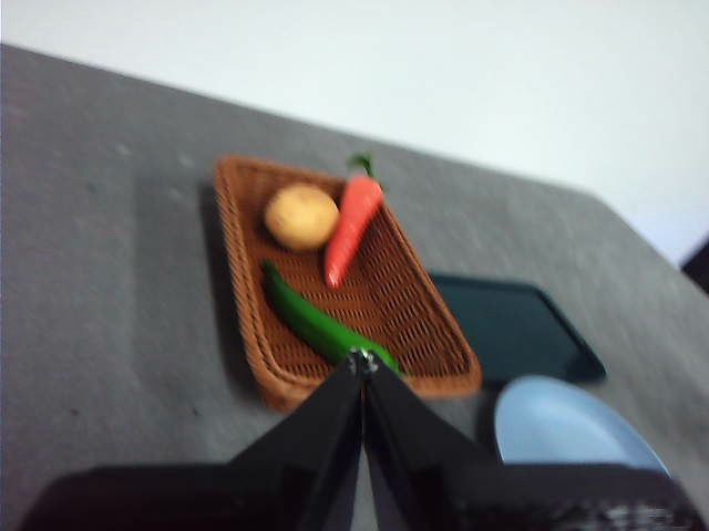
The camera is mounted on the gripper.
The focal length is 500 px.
Depth reading at the yellowish potato near (300,216), in mm? Leave out the unit.
472
How far is the orange carrot near (352,225) from where the picture was taken, in mm? Leave out the unit.
516
How far is the pepper near (316,316) to the spot at (338,24), in mm? Leave out the unit.
484
Could you estimate how far the pepper near (316,316) is from the camera, in mm? Leave out the unit.
412
How far is it from the orange carrot near (352,225) over to the yellowish potato near (300,216), in mm? Leave out the unit.
66
The spot at (191,293) and the spot at (519,396): how much farther off is the second one, in mm? Leave out the unit.
68
Which is closer to the camera if you compare the spot at (338,24) and the spot at (627,114)?
spot at (338,24)
